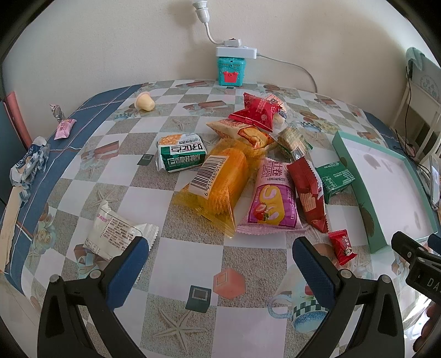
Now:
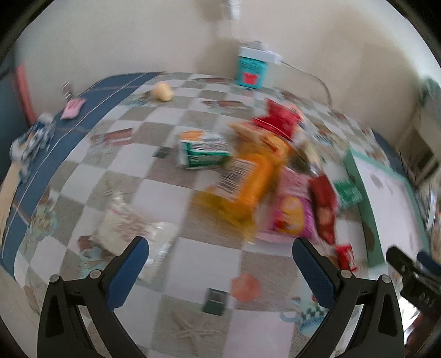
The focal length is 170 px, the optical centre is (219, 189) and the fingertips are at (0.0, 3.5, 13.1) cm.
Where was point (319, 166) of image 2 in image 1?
[304, 153]
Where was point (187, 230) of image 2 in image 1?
[169, 230]
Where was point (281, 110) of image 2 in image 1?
[257, 102]
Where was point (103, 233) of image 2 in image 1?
[94, 239]
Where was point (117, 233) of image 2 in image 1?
[105, 238]
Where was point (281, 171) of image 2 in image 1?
[261, 163]
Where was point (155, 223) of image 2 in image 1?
[138, 226]
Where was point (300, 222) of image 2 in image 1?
[280, 211]
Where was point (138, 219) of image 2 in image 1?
[123, 224]
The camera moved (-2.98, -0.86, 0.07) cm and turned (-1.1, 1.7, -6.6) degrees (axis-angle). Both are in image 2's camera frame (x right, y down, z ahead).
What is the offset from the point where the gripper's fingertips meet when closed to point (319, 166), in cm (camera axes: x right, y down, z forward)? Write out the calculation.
Match in image 1: (304, 153)
Lens distortion: too large to triangulate
Estimated depth ≈ 22.9 cm
Right of the camera ≈ 15.4 cm
Down from the camera ≈ -3.5 cm
Offset = (right, down, depth) - fingertips = (15.4, -3.5, 22.9) - (0.0, 3.5, 13.1) = (15.4, -7.0, 9.8) cm
Between the fingers? no
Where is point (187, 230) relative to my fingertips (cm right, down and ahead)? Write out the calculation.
Match in image 1: (169, 230)
Lens distortion: small
Corrected for the turn = (169, 230) rotated by (1.1, -1.7, 6.6) degrees = (159, 221)
Disparity in x = 159 - 187 = -28 px
Pixels from centre = 159 - 219 = -60 px
Depth = (focal length * move right - pixels from centre * move ahead) / disparity = (170 * (-2.98) - (-60) * 0.07) / (-28) = (-506.6 - (-4.2)) / (-28) = -502.4 / (-28) = 17.9 cm
Right of the camera ≈ -3.5 cm
Down from the camera ≈ 4.5 cm
Offset = (right, down, depth) - fingertips = (-3.5, 4.5, 17.9) - (0.0, 3.5, 13.1) = (-3.5, 1.0, 4.8) cm
Between the fingers? no
